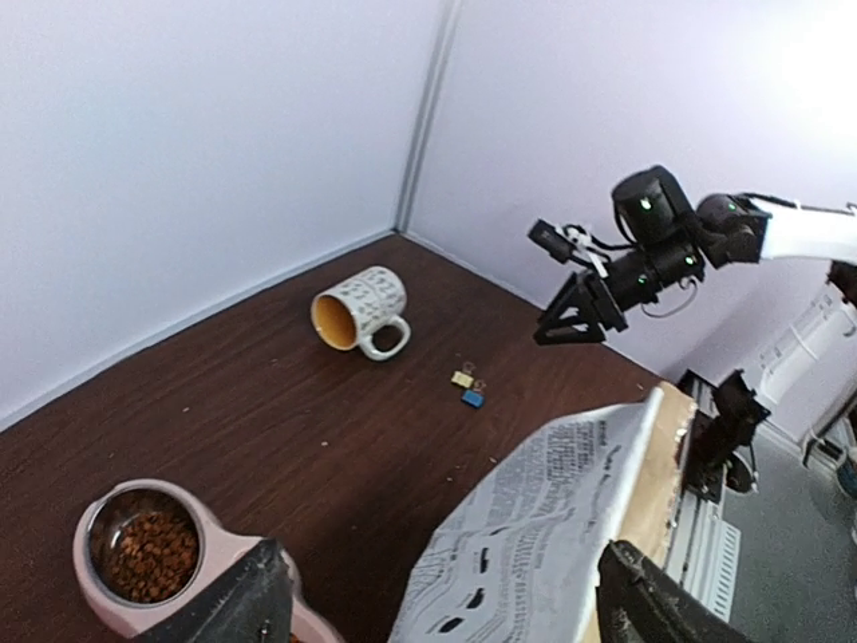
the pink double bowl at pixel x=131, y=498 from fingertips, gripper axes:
29.4 cm left / 19.3 cm down / 17.9 cm forward.
